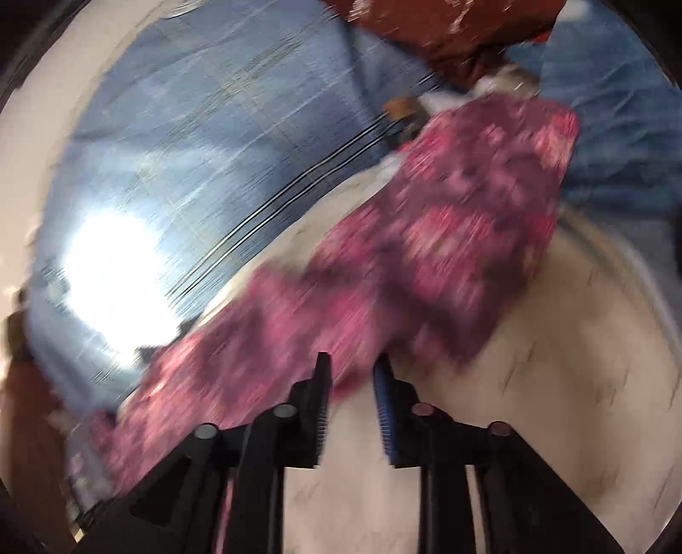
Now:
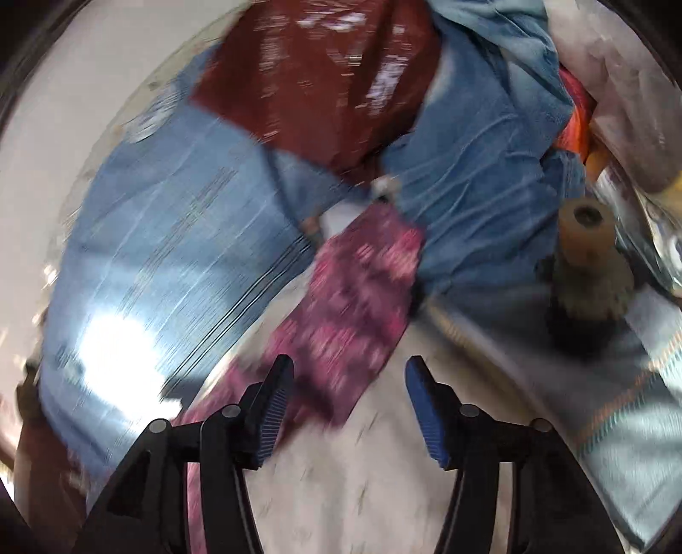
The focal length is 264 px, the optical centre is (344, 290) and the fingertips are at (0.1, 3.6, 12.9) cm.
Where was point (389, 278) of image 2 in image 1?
[539, 163]
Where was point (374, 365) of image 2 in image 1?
[527, 270]
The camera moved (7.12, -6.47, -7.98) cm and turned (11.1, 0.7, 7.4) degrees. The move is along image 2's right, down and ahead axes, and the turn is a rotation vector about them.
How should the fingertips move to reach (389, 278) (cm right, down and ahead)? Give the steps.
Match in image 1: (539, 163)
Lens distortion: too large to triangulate
Depth by eye ≈ 23.2 cm
Right of the camera = (x - centre x) * depth / focal length = (389 - 344) * 23.2 / 264 = 4.0 cm
Down from the camera = (y - centre y) * depth / focal length = (278 - 290) * 23.2 / 264 = -1.1 cm
Offset = (right, down, depth) - fingertips = (4.0, -1.1, 23.2) - (0.1, 3.6, 12.9) = (3.9, -4.7, 10.3) cm
Is that point where the fingertips would close? no
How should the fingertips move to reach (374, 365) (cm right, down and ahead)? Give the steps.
Match in image 1: (527, 270)
Lens distortion: too large to triangulate
Depth by eye ≈ 20.8 cm
Right of the camera ≈ 2.4 cm
Down from the camera ≈ 6.1 cm
Offset = (right, down, depth) - fingertips = (2.4, 6.1, 20.8) - (0.1, 3.6, 12.9) = (2.3, 2.5, 7.9) cm
Is that point where the fingertips would close? no
